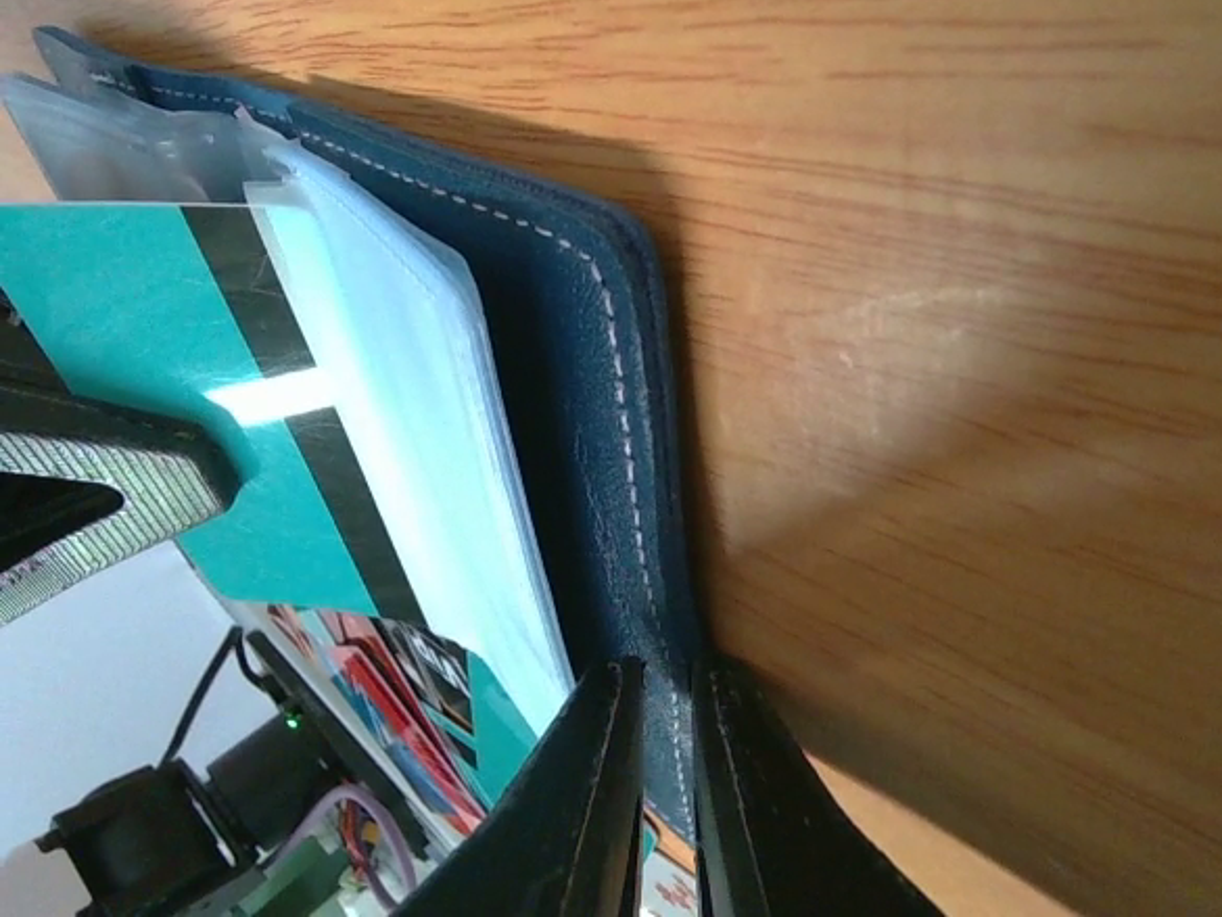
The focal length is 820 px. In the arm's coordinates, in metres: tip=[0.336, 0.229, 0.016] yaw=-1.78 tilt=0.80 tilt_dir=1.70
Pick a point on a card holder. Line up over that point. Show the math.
Card holder: at (594, 395)
Spot straight below the gripper: (674, 694)
Offset right in the picture ≈ -0.010 m
Offset up in the picture ≈ 0.040 m
Picture right, in the arm's axes = (cos(yaw), sin(yaw)) = (cos(-1.78), sin(-1.78)) = (-0.208, -0.978)
Picture up, in the arm's axes = (-sin(yaw), cos(yaw)) = (0.978, -0.208)
Move = offset right × picture right + offset up × picture up = -0.010 × (-0.208, -0.978) + 0.040 × (0.978, -0.208) = (0.041, 0.001) m
Goal = tip + move = (0.336, 0.229) + (0.041, 0.001) = (0.377, 0.230) m
Distance to move = √(0.041² + 0.001²) = 0.041 m
Lined up already (within 0.02 m)? 0.041 ≥ 0.02, so no
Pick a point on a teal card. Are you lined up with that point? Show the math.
Teal card: at (130, 308)
Spot straight below the gripper: (674, 694)
Offset right in the picture ≈ -0.089 m
Offset up in the picture ≈ 0.023 m
Picture right, in the arm's axes = (cos(yaw), sin(yaw)) = (cos(-1.78), sin(-1.78)) = (-0.208, -0.978)
Picture up, in the arm's axes = (-sin(yaw), cos(yaw)) = (0.978, -0.208)
Move = offset right × picture right + offset up × picture up = -0.089 × (-0.208, -0.978) + 0.023 × (0.978, -0.208) = (0.041, 0.082) m
Goal = tip + move = (0.336, 0.229) + (0.041, 0.082) = (0.377, 0.311) m
Distance to move = √(0.041² + 0.082²) = 0.092 m
Lined up (within 0.02 m)? 0.092 ≥ 0.02, so no
